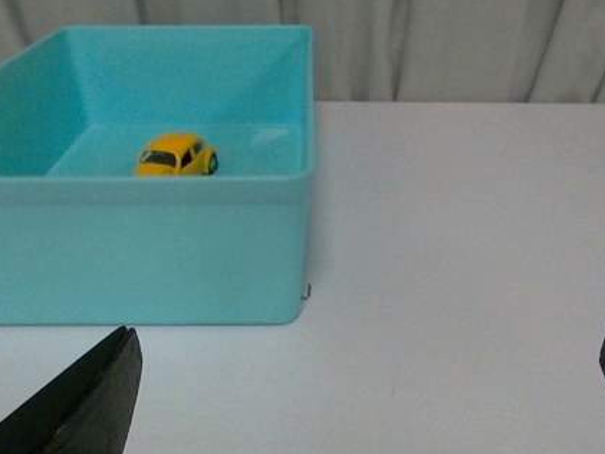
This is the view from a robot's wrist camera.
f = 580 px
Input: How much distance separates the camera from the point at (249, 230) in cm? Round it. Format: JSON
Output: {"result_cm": 31}
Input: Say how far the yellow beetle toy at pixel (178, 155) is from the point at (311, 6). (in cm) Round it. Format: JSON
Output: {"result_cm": 23}
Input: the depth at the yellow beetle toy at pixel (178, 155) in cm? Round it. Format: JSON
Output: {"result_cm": 49}
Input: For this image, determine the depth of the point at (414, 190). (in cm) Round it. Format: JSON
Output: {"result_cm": 51}
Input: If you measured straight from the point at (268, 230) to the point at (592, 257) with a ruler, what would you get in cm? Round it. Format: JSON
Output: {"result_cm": 27}
